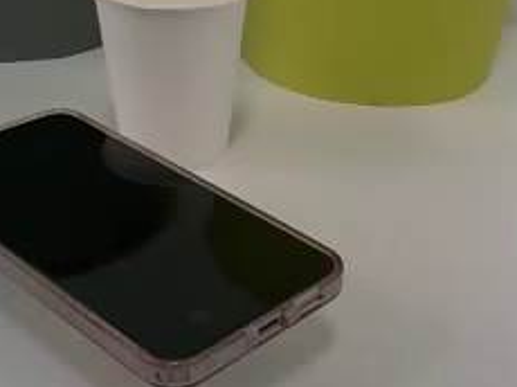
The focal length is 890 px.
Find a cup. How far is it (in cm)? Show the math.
Location: (167, 57)
Edges: (105, 52), (238, 71)
Span in the image = sqrt((238 - 105)**2 + (71 - 52)**2) = 134 px
True span ~ 6.1 cm
Depth = focal length * true span / span in the image = 890 * 6.1 / 134 = 40.5 cm
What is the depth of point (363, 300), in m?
0.340
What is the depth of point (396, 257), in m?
0.368
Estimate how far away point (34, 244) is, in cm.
29.1
